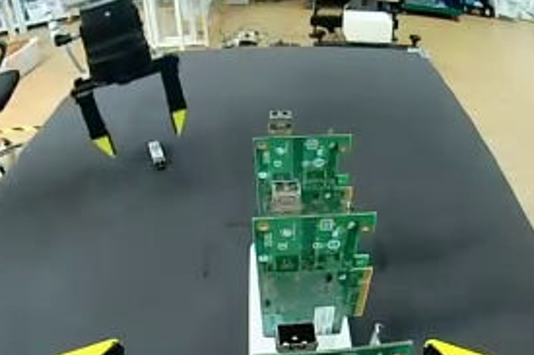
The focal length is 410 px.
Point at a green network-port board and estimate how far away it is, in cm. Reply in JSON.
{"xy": [300, 179], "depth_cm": 28.2}
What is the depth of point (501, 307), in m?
0.323
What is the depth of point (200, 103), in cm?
60.7
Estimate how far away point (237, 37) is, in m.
2.666
